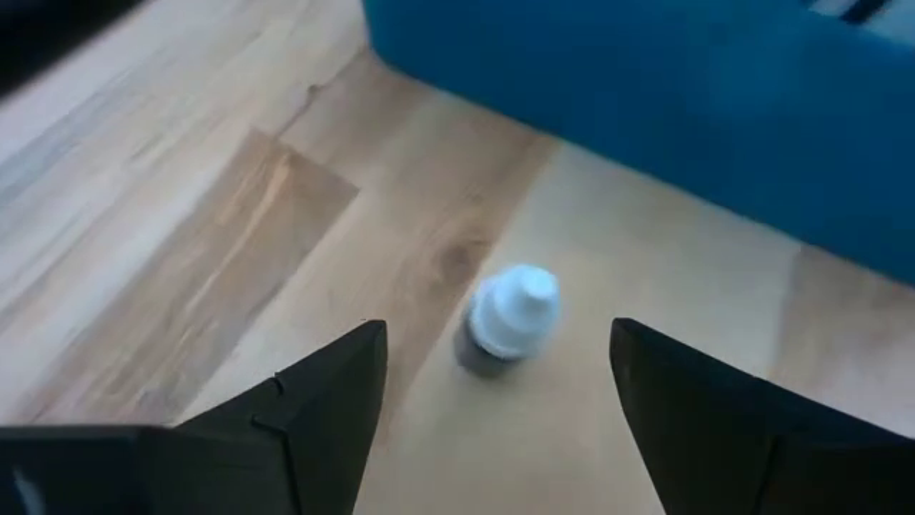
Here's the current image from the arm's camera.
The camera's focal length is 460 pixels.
Can you tell me the distance from the gripper's fingers to the small white-capped bottle at [509, 318]?
About 2.1 cm
